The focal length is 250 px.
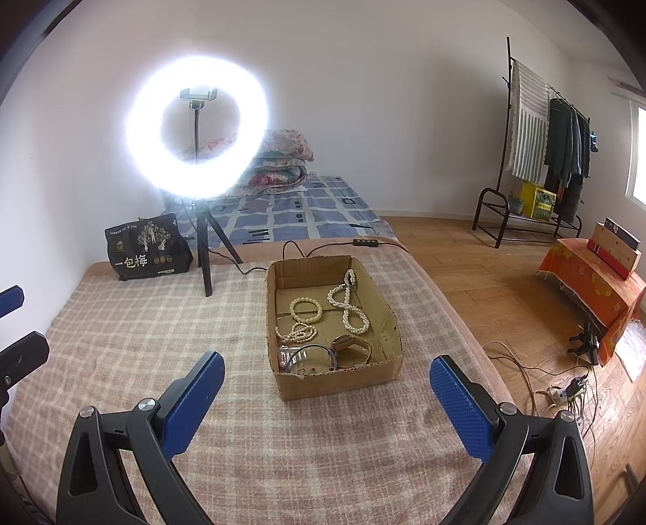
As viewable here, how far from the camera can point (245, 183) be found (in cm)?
111.5

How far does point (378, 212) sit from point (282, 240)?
1290mm

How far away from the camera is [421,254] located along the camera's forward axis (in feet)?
4.403

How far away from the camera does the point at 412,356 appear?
1.164ft

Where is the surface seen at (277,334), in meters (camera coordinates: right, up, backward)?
(-0.073, -0.083, -0.370)

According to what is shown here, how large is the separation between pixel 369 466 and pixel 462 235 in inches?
69.84

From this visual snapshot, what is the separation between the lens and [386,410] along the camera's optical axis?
0.281 metres

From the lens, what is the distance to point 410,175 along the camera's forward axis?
1.668 metres

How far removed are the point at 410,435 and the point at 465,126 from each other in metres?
2.093

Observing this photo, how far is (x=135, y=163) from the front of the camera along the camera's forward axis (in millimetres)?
738

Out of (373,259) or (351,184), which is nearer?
(373,259)

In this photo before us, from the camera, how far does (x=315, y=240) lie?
0.681m

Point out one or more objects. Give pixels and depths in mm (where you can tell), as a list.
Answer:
- dark thin hoop (309, 355)
- long cream pearl necklace (348, 304)
- small bunched cream bead strand (297, 332)
- brown watch-like band (352, 348)
- pink-and-cream checked blanket (121, 343): 340 mm
- round cream bead bracelet (306, 309)

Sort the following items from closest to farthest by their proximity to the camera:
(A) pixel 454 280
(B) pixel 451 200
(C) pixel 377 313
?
(C) pixel 377 313
(A) pixel 454 280
(B) pixel 451 200

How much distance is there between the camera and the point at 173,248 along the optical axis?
1.673 ft

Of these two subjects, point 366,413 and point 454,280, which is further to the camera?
point 454,280

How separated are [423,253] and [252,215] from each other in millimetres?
961

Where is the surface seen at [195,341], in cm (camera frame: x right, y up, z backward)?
(-21.8, -10.2, -36.9)
